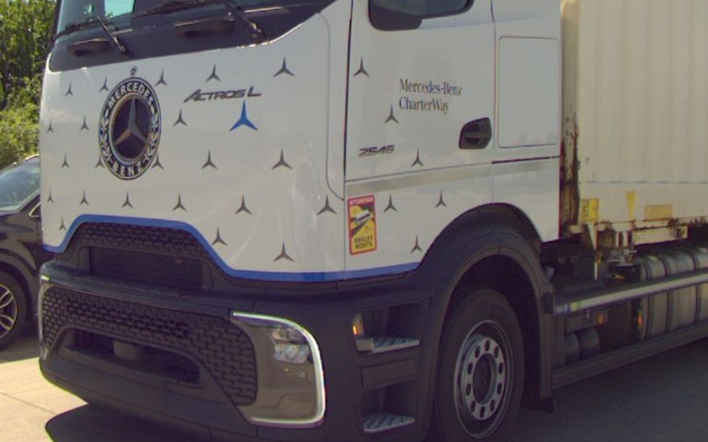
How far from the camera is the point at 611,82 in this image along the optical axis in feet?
19.4

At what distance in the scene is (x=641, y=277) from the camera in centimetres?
687

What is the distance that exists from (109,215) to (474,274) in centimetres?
243

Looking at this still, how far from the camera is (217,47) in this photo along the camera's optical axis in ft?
15.5

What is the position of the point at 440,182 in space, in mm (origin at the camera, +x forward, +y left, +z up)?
(4596, -409, 187)

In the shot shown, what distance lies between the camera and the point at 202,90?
475 centimetres

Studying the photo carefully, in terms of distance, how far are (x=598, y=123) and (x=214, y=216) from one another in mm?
2489

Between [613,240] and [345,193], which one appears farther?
[613,240]

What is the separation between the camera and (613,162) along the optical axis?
6011 mm

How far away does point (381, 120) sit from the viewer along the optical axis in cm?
428

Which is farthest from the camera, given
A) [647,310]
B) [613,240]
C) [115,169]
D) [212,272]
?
[647,310]

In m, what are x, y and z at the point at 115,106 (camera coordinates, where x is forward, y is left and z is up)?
(5.31, 1.48, 0.68)

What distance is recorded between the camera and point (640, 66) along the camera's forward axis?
20.8ft

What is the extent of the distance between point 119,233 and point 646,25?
3.74 metres

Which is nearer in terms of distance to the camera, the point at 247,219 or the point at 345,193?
the point at 345,193

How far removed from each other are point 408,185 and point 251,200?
2.64ft

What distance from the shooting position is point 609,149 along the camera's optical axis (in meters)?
5.93

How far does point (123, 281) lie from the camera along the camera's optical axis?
5.27m

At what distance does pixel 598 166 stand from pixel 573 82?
55cm

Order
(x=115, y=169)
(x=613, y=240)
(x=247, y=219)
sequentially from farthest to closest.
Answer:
1. (x=613, y=240)
2. (x=115, y=169)
3. (x=247, y=219)

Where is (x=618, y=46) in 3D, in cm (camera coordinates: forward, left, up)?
(605, -164, 108)

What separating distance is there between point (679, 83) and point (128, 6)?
12.9 feet

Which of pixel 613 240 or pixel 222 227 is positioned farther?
pixel 613 240
